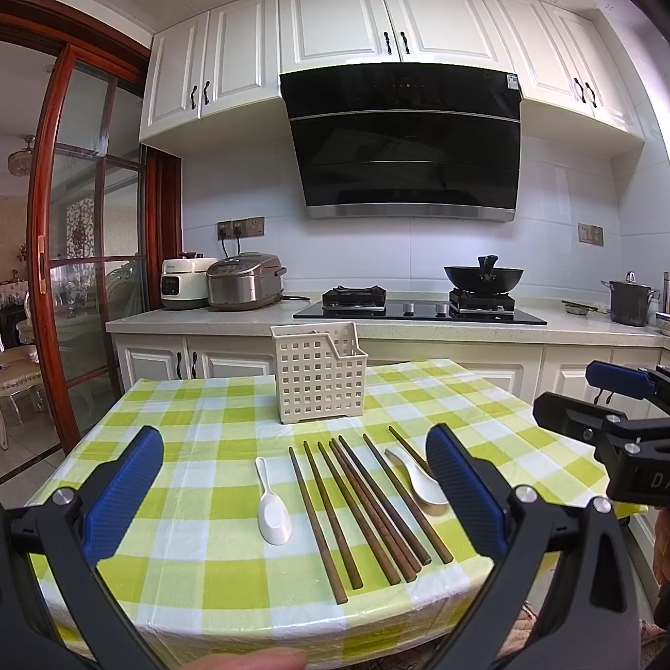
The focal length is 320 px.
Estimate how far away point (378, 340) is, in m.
0.834
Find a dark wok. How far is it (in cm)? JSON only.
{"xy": [489, 280], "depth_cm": 85.6}
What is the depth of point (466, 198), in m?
1.047
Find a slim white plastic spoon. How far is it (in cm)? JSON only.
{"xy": [274, 519], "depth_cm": 27.6}
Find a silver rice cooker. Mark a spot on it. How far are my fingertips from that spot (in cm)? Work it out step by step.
Where the fingertips would meet: at (294, 422), depth ≈ 13.1 cm
Silver rice cooker: at (246, 280), depth ≈ 113.8 cm
Forward = object depth − fingertip depth = 113.8 − 13.1 = 100.7 cm
Right of the fingertips ≈ -17.9 cm
Down from the fingertips ≈ -25.0 cm
Distance = √(forward² + right² + down²) = √(100.7² + (-17.9)² + (-25.0)²) = 105.3 cm
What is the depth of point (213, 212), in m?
1.511
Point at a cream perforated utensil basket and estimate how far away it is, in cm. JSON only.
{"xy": [320, 359], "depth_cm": 48.5}
